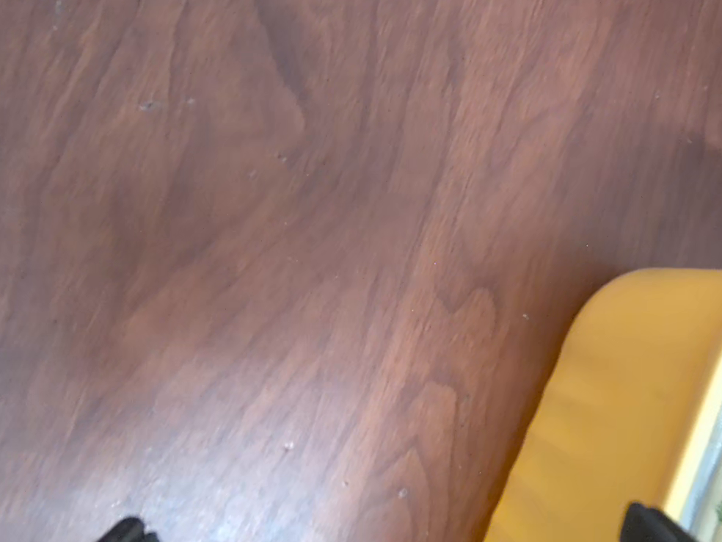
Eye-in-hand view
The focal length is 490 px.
In this photo, of the surface at (640, 338) and the surface at (53, 443), the one closer to the camera is the surface at (53, 443).
As the crow flies, the surface at (422, 385) to the surface at (483, 42) is 10.5 centimeters.
Between the surface at (701, 187) and the surface at (483, 42), the one closer to the camera is the surface at (483, 42).
In camera coordinates, the surface at (422, 385) has a depth of 16.1 centimeters.
